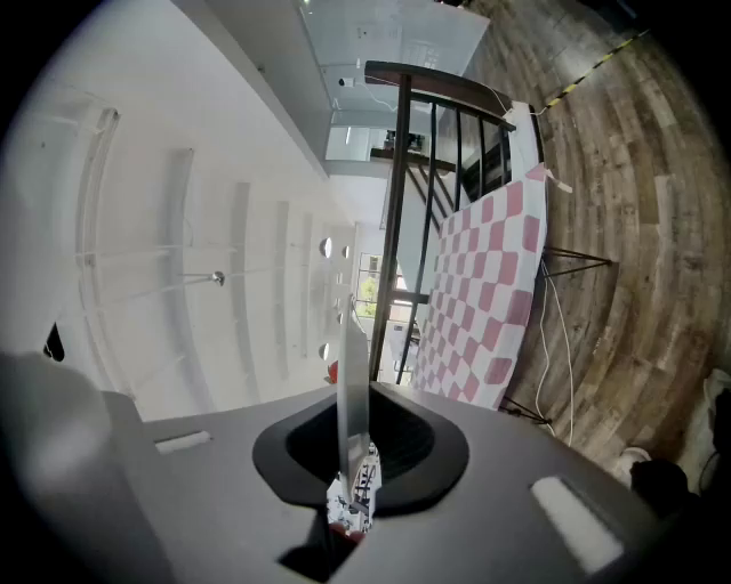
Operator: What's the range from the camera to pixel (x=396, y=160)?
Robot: 862mm
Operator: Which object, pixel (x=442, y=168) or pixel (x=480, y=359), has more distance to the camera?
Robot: pixel (x=442, y=168)
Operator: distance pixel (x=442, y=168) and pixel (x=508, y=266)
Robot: 2495mm
